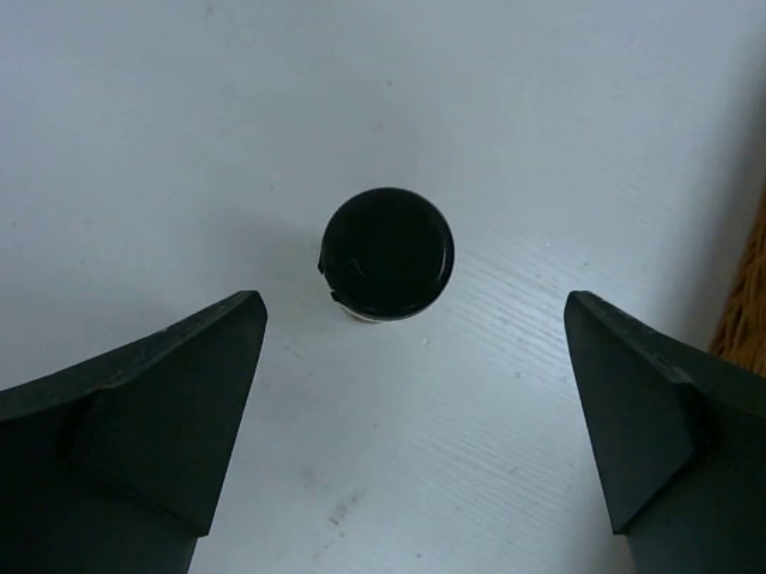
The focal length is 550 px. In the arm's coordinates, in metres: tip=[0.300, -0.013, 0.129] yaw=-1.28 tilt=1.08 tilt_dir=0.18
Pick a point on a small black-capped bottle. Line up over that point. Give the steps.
Small black-capped bottle: pixel (385, 264)
Spot straight below the gripper: (403, 308)
Offset right in the image ≈ -0.005 m
Offset up in the image ≈ 0.014 m
Image right, in the arm's axes = (cos(yaw), sin(yaw)) = (cos(-1.28), sin(-1.28)) = (0.287, -0.958)
Image up, in the arm's axes = (-sin(yaw), cos(yaw)) = (0.958, 0.287)
Move = offset right · image right + offset up · image up = -0.005 · (0.287, -0.958) + 0.014 · (0.958, 0.287) = (0.012, 0.009) m
Target = tip + move = (0.300, -0.013) + (0.012, 0.009) = (0.312, -0.004) m
Distance to move = √(0.012² + 0.009²) = 0.015 m
Lined up before moving (within 0.02 m)? 0.015 < 0.02, so yes
